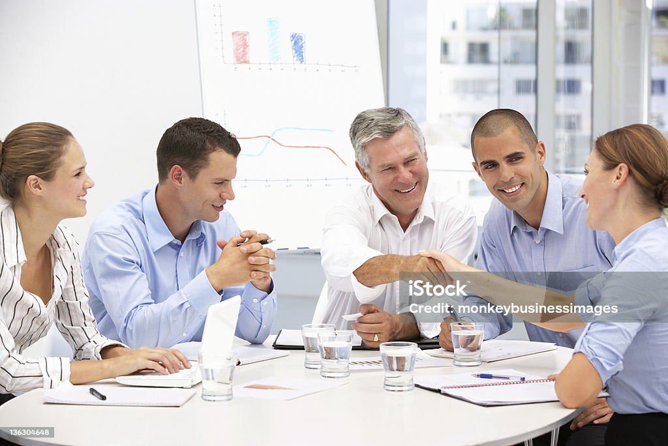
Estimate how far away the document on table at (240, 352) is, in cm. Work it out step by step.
Opposite edges: (173, 346), (287, 355)
Real span ≈ 23.8 cm
Apparent span = √((287 − 173)² + (355 − 346)²) = 114 px
Focal length ≈ 2290 px
Depth = focal length × real span / apparent span = 2290 × 23.8 / 114 = 478.1 cm
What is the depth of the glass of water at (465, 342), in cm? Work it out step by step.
Opposite edges: (467, 322), (467, 366)
Real span ≈ 8.9 cm
Apparent span = 366 − 322 = 44 px
Depth = focal length × real span / apparent span = 2290 × 8.9 / 44 = 463.2 cm
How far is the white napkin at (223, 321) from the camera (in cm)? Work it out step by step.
Opposite edges: (226, 299), (215, 353)
Real span ≈ 10.8 cm
Apparent span = √((226 − 215)² + (353 − 299)²) = 55 px
Depth = focal length × real span / apparent span = 2290 × 10.8 / 55 = 449.7 cm
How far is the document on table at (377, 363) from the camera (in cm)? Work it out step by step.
Opposite edges: (349, 361), (451, 361)
Real span ≈ 20.6 cm
Apparent span = 451 − 349 = 102 px
Depth = focal length × real span / apparent span = 2290 × 20.6 / 102 = 462.5 cm
